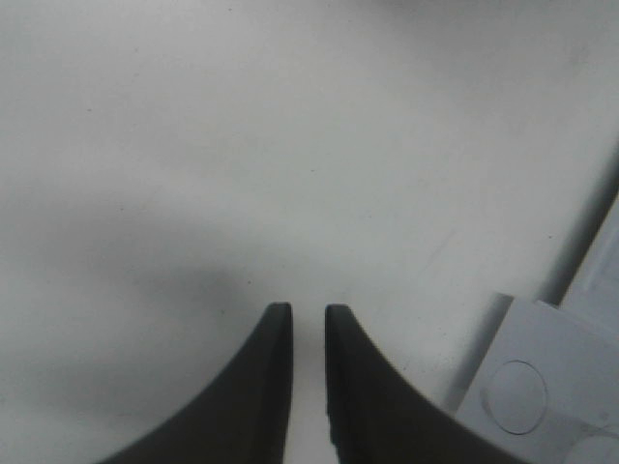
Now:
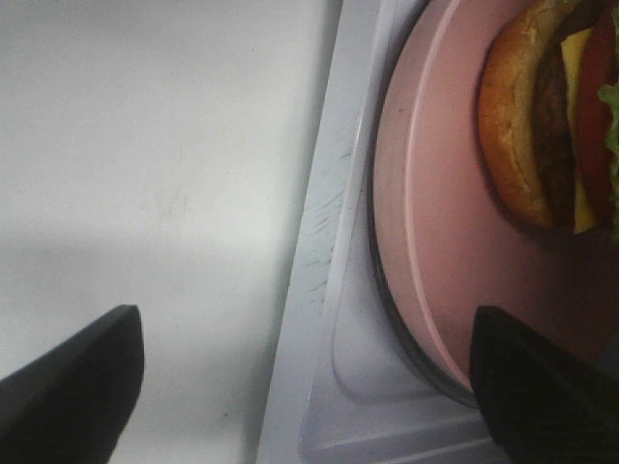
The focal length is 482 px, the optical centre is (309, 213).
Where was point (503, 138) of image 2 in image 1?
out of view
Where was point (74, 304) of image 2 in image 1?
[520, 92]
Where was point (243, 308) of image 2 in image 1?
[599, 148]
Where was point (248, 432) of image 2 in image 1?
[566, 250]
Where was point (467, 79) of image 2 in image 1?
out of view
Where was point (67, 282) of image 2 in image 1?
[522, 73]
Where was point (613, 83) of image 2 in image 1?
out of view
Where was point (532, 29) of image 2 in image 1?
out of view
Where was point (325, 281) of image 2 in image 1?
out of view
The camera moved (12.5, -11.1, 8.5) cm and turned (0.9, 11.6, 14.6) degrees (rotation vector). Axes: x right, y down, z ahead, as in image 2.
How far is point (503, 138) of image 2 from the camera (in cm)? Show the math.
Same point in image 1: out of view, so can't triangulate
Estimated depth: about 20.2 cm
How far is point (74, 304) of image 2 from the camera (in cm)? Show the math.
Same point in image 1: (520, 92)
Lens distortion: small
Without the rotation = (520, 92) rotated by (-0.9, -11.6, -14.6) degrees = (379, 72)
Shift in x = 379 - 74 = 305 px
Pixels from centre = 379 - 309 = 70 px
Depth = (focal length * move right - pixels from centre * move ahead) / shift = (482 * 12.5 - 70 * 8.5) / 305 = (6025 - 595) / 305 = 5430 / 305 = 17.8 cm
